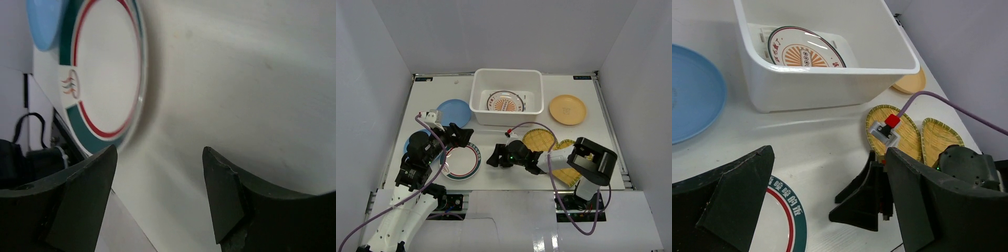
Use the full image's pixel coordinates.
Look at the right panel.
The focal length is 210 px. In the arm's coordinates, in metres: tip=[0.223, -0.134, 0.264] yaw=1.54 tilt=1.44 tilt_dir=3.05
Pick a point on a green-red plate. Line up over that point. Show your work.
Green-red plate: pixel (785, 220)
Where the gripper would land: (766, 207)
Gap right in the picture ≈ 0.033 m
Gap up in the picture ≈ -0.019 m
Picture right, in the arm's axes = (cos(yaw), sin(yaw)) = (cos(1.54), sin(1.54)) = (0.031, 1.000)
Picture up, in the arm's axes = (-sin(yaw), cos(yaw)) = (-1.000, 0.031)
Move = gap right · picture right + gap up · picture up = 0.033 · (0.031, 1.000) + (-0.019) · (-1.000, 0.031) = (0.020, 0.032) m
Target = tip + move = (0.223, -0.134) + (0.020, 0.032) = (0.243, -0.102) m
Length of the move = √(0.020² + 0.032²) = 0.038 m
Lined up to begin with (within 0.02 m)? 0.038 ≥ 0.02, so no
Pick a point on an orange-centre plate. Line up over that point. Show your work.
Orange-centre plate: pixel (803, 50)
Where the gripper would land: (766, 207)
Gap right in the picture ≈ 0.013 m
Gap up in the picture ≈ 0.345 m
Picture right, in the arm's axes = (cos(yaw), sin(yaw)) = (cos(1.54), sin(1.54)) = (0.031, 1.000)
Picture up, in the arm's axes = (-sin(yaw), cos(yaw)) = (-1.000, 0.031)
Move = gap right · picture right + gap up · picture up = 0.013 · (0.031, 1.000) + 0.345 · (-1.000, 0.031) = (-0.345, 0.024) m
Target = tip + move = (0.223, -0.134) + (-0.345, 0.024) = (-0.122, -0.110) m
Length of the move = √((-0.345)² + 0.024²) = 0.346 m
Lined up to begin with (within 0.02 m)? 0.346 ≥ 0.02, so no
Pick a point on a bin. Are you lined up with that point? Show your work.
Bin: pixel (829, 79)
Where the gripper would land: (766, 207)
Gap right in the picture ≈ 0.038 m
Gap up in the picture ≈ 0.169 m
Picture right, in the arm's axes = (cos(yaw), sin(yaw)) = (cos(1.54), sin(1.54)) = (0.031, 1.000)
Picture up, in the arm's axes = (-sin(yaw), cos(yaw)) = (-1.000, 0.031)
Move = gap right · picture right + gap up · picture up = 0.038 · (0.031, 1.000) + 0.169 · (-1.000, 0.031) = (-0.168, 0.043) m
Target = tip + move = (0.223, -0.134) + (-0.168, 0.043) = (0.055, -0.091) m
Length of the move = √((-0.168)² + 0.043²) = 0.173 m
Lined up (within 0.02 m)? 0.173 ≥ 0.02, so no
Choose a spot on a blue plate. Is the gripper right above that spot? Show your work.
Blue plate: pixel (693, 94)
Where the gripper would land: (766, 207)
Gap right in the picture ≈ -0.162 m
Gap up in the picture ≈ 0.173 m
Picture right, in the arm's axes = (cos(yaw), sin(yaw)) = (cos(1.54), sin(1.54)) = (0.031, 1.000)
Picture up, in the arm's axes = (-sin(yaw), cos(yaw)) = (-1.000, 0.031)
Move = gap right · picture right + gap up · picture up = -0.162 · (0.031, 1.000) + 0.173 · (-1.000, 0.031) = (-0.178, -0.157) m
Target = tip + move = (0.223, -0.134) + (-0.178, -0.157) = (0.045, -0.291) m
Length of the move = √((-0.178)² + (-0.157)²) = 0.237 m
Lined up (within 0.02 m)? 0.237 ≥ 0.02, so no
